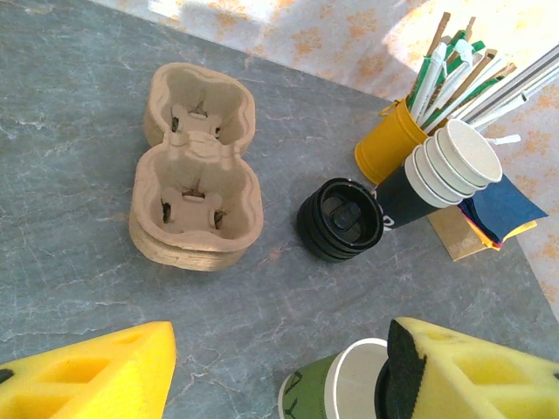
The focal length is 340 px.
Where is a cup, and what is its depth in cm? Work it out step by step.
Location: (465, 147)
Endpoints: (443, 127), (497, 181)
Apparent span = sqrt((497 - 443)**2 + (181 - 127)**2) = 76 px
Actual span ~ 8.4 cm
Depth = focal length * actual span / apparent span = 340 * 8.4 / 76 = 37.6 cm
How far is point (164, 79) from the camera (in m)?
0.342
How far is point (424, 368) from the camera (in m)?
0.070
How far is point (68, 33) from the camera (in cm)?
40.4
